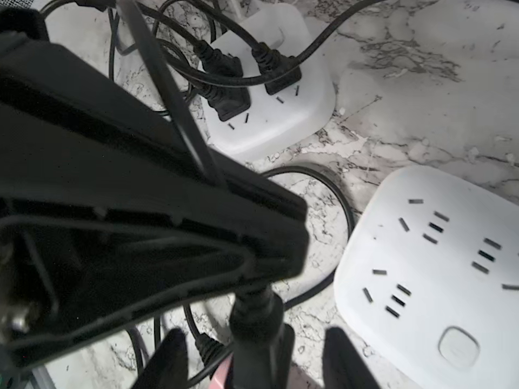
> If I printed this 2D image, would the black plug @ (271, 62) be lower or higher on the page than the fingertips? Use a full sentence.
The black plug @ (271, 62) is higher in the 2D image.
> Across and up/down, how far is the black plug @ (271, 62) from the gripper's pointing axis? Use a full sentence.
Aligning the claw with the black plug @ (271, 62) in the gripper's own frame takes 0.8 centimetres to the right and 2.9 centimetres up.
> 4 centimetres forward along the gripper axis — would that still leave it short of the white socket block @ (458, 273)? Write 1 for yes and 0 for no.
1
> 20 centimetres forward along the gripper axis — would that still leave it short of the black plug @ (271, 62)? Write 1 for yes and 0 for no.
0
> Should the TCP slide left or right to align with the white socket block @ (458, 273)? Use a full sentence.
Relative to my fingers, the white socket block @ (458, 273) is on my right.
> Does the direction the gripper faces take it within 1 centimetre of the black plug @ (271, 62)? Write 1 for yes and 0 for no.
0
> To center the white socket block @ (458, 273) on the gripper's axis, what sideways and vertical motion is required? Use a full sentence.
In the gripper frame, pointing the fingers straight at the white socket block @ (458, 273) calls for a shift of 10.3 centimetres to the right and 5.0 centimetres down.
